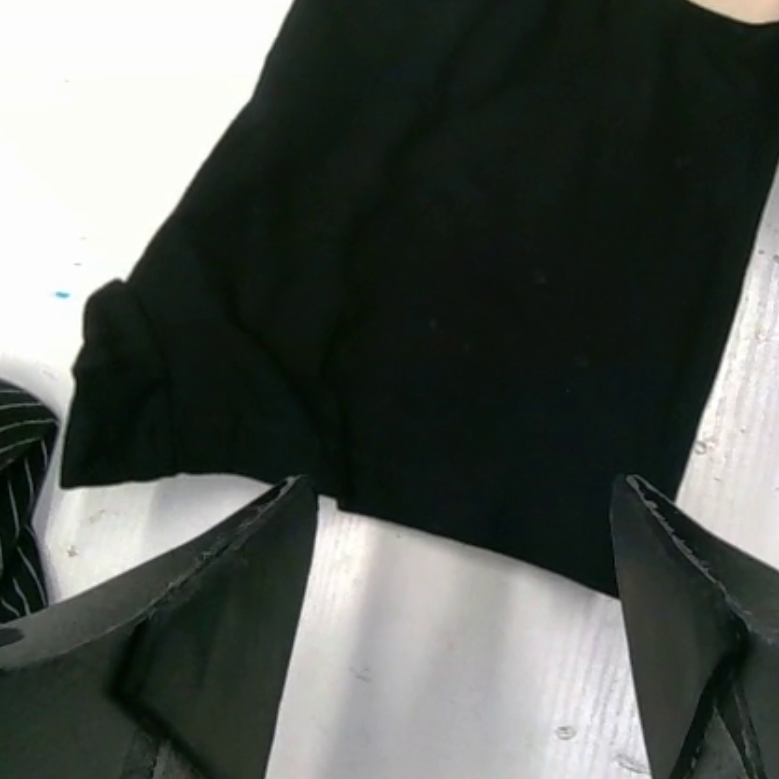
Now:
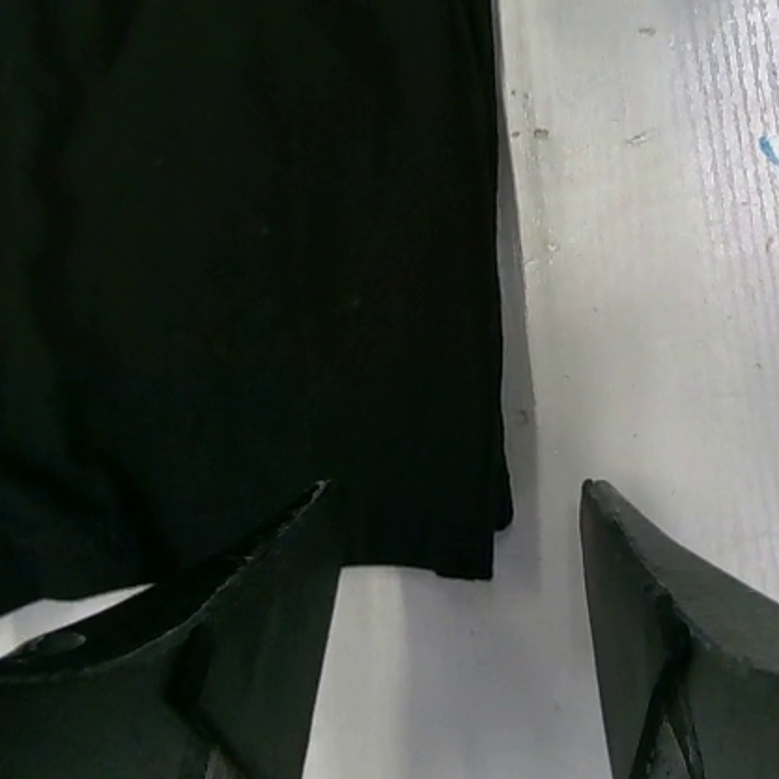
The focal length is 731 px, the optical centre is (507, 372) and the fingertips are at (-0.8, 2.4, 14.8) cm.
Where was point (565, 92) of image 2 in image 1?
out of view
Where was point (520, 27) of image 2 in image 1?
out of view
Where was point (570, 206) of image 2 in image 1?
out of view
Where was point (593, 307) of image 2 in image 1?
[774, 388]
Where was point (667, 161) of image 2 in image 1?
out of view
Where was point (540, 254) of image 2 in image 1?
[752, 339]
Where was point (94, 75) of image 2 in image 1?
[461, 108]
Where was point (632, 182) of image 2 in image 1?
out of view
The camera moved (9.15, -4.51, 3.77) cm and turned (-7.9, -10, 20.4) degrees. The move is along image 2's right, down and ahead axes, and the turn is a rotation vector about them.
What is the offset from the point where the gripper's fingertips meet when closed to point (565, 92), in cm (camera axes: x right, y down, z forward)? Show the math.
Match in image 1: out of view, so can't triangulate
Estimated depth ≈ 16.4 cm
Right of the camera = (x - centre x) * depth / focal length = (565 - 507) * 16.4 / 731 = 1.3 cm
Down from the camera = (y - centre y) * depth / focal length = (92 - 372) * 16.4 / 731 = -6.3 cm
From the fingertips = (right, down, depth) - fingertips = (1.3, -6.3, 16.4) - (-0.8, 2.4, 14.8) = (2.1, -8.7, 1.6) cm
Would the fingertips close on that exact spot? no
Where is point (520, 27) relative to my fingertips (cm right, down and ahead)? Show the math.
Match in image 1: out of view, so can't triangulate
Estimated depth ≈ 16.4 cm
Right of the camera = (x - centre x) * depth / focal length = (520 - 507) * 16.4 / 731 = 0.3 cm
Down from the camera = (y - centre y) * depth / focal length = (27 - 372) * 16.4 / 731 = -7.7 cm
From the fingertips = (right, down, depth) - fingertips = (0.3, -7.7, 16.4) - (-0.8, 2.4, 14.8) = (1.1, -10.1, 1.6) cm
Would the fingertips close on that exact spot? no
